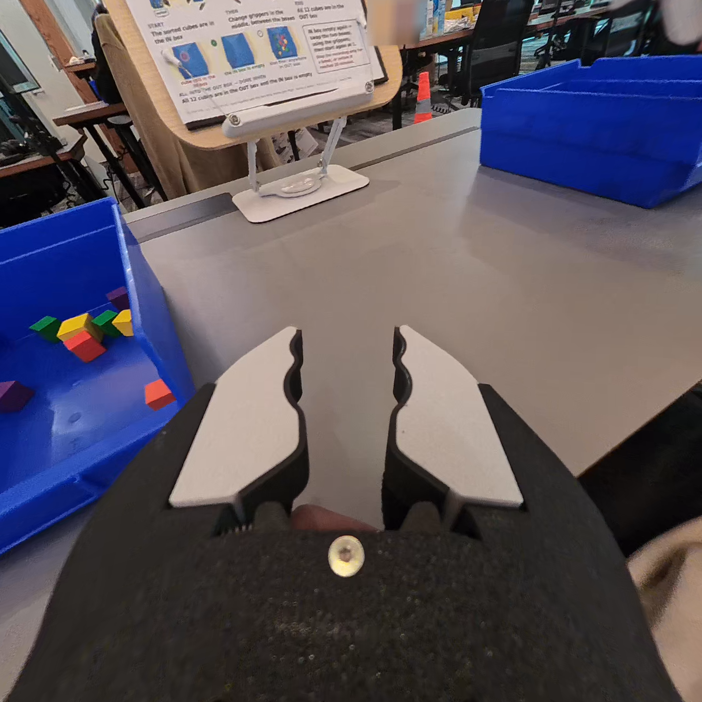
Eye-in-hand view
Comparing the spot at pixel (668, 52) with the spot at pixel (130, 328), the object at greater depth is the spot at pixel (668, 52).
In camera coordinates, the spot at pixel (642, 170) has a depth of 33 centimeters.
The direct distance between the spot at pixel (700, 474) and the spot at pixel (365, 119) works out to 503 centimeters.
Along the camera's viewing axis, the spot at pixel (634, 650) is 4 centimeters out.
The distance separating the spot at pixel (130, 328) and the spot at pixel (642, 170) is roughly 58 centimeters.
The camera sees the spot at pixel (593, 390) at a depth of 20 centimeters.
The depth of the spot at pixel (700, 474) is 28 centimeters.
Looking through the camera, the spot at pixel (365, 119) is about 406 centimeters away.
